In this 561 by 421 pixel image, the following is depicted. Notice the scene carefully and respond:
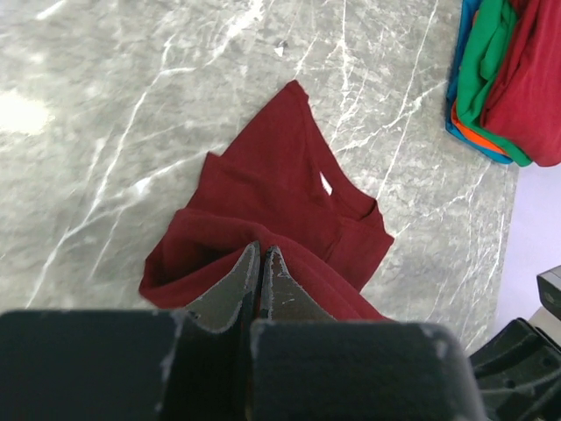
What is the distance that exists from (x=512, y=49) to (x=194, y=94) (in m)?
0.404

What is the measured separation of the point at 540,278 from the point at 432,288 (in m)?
0.258

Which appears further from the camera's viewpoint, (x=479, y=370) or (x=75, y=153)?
(x=479, y=370)

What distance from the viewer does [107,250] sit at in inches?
10.54

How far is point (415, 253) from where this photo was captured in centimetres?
50.6

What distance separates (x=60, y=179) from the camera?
0.803ft

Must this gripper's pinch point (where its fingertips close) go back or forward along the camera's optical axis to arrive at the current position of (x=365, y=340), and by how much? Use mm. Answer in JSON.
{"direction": "back", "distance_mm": 117}

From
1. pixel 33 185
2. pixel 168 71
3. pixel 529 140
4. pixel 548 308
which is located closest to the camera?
pixel 33 185

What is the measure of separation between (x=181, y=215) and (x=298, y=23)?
0.740 ft

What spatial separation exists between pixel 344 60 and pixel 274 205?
186 millimetres

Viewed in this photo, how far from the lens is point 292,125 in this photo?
1.131 ft

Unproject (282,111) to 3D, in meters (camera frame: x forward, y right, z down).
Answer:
(0.338, 0.003, -0.099)

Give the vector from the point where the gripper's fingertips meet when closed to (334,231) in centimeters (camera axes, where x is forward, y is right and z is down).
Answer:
(24.2, 6.9, 0.3)

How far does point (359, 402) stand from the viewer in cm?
2.9

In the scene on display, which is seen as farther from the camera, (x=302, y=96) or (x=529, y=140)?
(x=529, y=140)

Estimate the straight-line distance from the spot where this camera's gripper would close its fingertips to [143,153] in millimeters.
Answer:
175

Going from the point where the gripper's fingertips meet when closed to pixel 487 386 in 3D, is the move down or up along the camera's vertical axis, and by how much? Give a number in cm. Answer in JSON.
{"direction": "down", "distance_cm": 12.8}

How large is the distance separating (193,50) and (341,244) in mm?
252

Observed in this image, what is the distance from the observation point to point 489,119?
44.2 centimetres

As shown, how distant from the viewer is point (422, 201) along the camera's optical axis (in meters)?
0.501

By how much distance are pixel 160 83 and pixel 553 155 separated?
0.589m

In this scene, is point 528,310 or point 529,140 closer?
point 529,140

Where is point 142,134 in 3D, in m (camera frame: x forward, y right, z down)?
(0.273, -0.109, -0.062)

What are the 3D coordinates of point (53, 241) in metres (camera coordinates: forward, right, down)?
(0.246, -0.164, 0.021)

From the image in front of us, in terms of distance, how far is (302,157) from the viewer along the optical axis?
1.186ft

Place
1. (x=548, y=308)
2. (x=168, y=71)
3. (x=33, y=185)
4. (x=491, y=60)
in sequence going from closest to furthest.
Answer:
1. (x=33, y=185)
2. (x=168, y=71)
3. (x=548, y=308)
4. (x=491, y=60)

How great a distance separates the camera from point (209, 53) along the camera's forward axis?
0.296 metres
